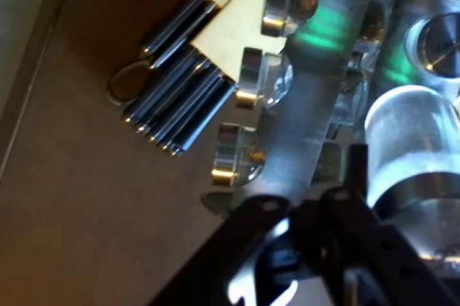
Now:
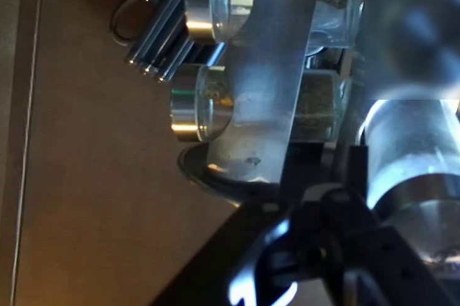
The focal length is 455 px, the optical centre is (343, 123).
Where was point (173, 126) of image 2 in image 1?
[214, 171]
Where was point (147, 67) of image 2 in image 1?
[142, 126]
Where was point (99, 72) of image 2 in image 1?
[85, 127]
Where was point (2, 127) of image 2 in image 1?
out of view
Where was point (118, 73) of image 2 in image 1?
[103, 129]
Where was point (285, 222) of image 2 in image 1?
on the gripper
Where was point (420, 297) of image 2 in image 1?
on the gripper
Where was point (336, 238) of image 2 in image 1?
on the gripper
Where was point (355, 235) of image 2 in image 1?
on the gripper
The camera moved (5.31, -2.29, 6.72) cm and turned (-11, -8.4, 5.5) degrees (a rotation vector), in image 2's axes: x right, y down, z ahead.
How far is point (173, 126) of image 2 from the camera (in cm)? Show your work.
In image 1: (214, 171)
Lens distortion: small
Corrected for the turn = (214, 171) rotated by (11, 8.4, -5.5) degrees = (285, 92)
Parallax in x = 285 - 173 = 112 px
Pixels from centre = 285 - 343 = -58 px
Depth = (focal length · move right - pixels from centre · move ahead) / parallax = (455 · 5.31 - (-58) · 6.72) / 112 = (2416.05 - (-389.76)) / 112 = 2805.81 / 112 = 25.1 cm
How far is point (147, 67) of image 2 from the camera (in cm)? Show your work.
In image 1: (142, 126)
Lens distortion: small
Corrected for the turn = (142, 126) rotated by (11, 8.4, -5.5) degrees = (212, 55)
Parallax in x = 212 - 147 = 65 px
Pixels from centre = 212 - 343 = -131 px
Depth = (focal length · move right - pixels from centre · move ahead) / parallax = (455 · 5.31 - (-131) · 6.72) / 65 = (2416.05 - (-880.32)) / 65 = 3296.37 / 65 = 50.7 cm
